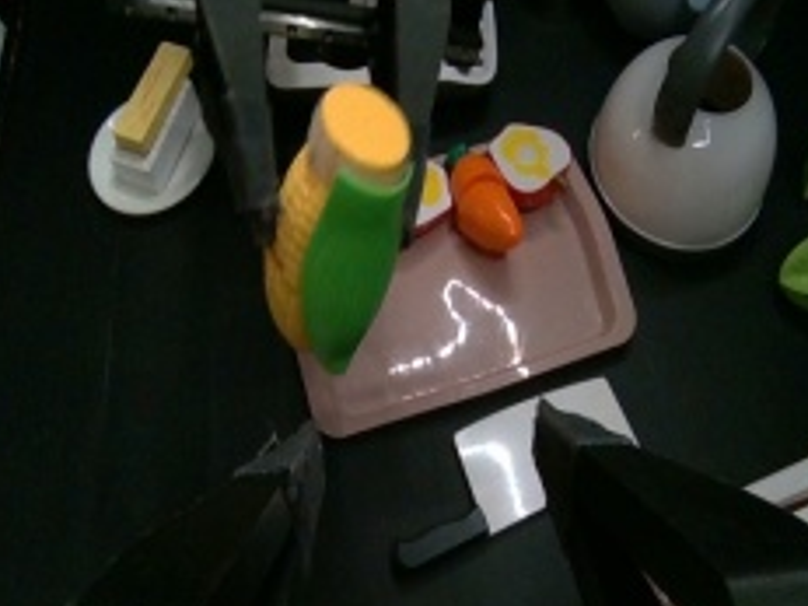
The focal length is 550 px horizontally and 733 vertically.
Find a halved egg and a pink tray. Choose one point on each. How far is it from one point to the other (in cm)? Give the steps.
Halved egg: pixel (526, 162), depth ≈ 36.5 cm
Pink tray: pixel (533, 352), depth ≈ 33.9 cm
Offset in the image plane ≈ 9.5 cm
Depth offset = 36.5 − 33.9 = 2.6 cm
Straight-line distance = √(offset in the image plane² + depth offset²) = √(9.5² + 2.6²) = 9.8 cm
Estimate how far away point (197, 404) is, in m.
0.337
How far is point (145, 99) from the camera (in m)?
0.389
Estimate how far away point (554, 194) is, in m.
0.374
